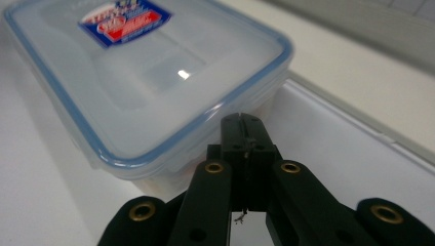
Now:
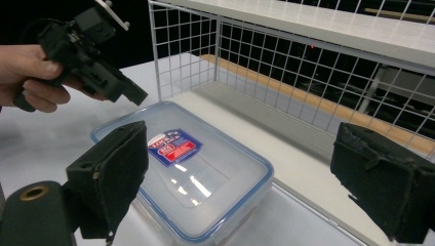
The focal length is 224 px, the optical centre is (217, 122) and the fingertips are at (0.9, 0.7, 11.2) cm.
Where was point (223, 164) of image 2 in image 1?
[201, 42]
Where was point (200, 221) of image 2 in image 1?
[145, 131]
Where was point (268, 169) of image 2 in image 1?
[282, 49]
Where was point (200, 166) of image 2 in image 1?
[161, 46]
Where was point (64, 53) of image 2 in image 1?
out of view
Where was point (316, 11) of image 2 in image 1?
out of view
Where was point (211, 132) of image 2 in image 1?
[193, 1]
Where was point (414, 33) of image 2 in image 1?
out of view
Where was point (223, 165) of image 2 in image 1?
[201, 44]
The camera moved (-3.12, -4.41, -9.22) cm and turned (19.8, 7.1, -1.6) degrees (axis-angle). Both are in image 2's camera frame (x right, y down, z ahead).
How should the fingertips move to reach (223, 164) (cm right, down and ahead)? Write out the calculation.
Same point in image 1: (201, 42)
Lens distortion: small
With the camera's turn undone = (201, 42) rotated by (-19.8, -7.1, 1.6) degrees = (175, 121)
Shift in x = 175 - 223 = -48 px
Pixels from centre = 175 - 217 = -42 px
Depth = (focal length · move right - pixels from centre · move ahead) / shift = (224 · (-3.12) - (-42) · (-9.22)) / (-48) = (-698.88 - 387.24) / (-48) = -1086.12 / (-48) = 22.6 cm
Right of the camera = (x - centre x) · depth / focal length = (223 - 217) · 22.6 / 224 = 0.6 cm
Down from the camera = (y - centre y) · depth / focal length = (164 - 122) · 22.6 / 224 = 4.2 cm
Offset = (right, down, depth) - fingertips = (0.6, 4.2, 22.6) - (0.9, 0.7, 11.2) = (-0.3, 3.5, 11.4) cm
Is that point where the fingertips would close? no
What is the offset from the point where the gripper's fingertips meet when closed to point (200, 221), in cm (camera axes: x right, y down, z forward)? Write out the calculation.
Same point in image 1: (145, 131)
Lens distortion: small
With the camera's turn undone = (145, 131) rotated by (-19.8, -7.1, 1.6) degrees = (104, 213)
Shift in x = 104 - 200 = -96 px
Pixels from centre = 104 - 217 = -113 px
Depth = (focal length · move right - pixels from centre · move ahead) / shift = (224 · (-3.12) - (-113) · (-9.22)) / (-96) = (-698.88 - 1041.86) / (-96) = -1740.74 / (-96) = 18.1 cm
Right of the camera = (x - centre x) · depth / focal length = (200 - 217) · 18.1 / 224 = -1.4 cm
Down from the camera = (y - centre y) · depth / focal length = (221 - 122) · 18.1 / 224 = 8.0 cm
Offset = (right, down, depth) - fingertips = (-1.4, 8.0, 18.1) - (0.9, 0.7, 11.2) = (-2.3, 7.3, 6.9) cm
Is that point where the fingertips would close? no
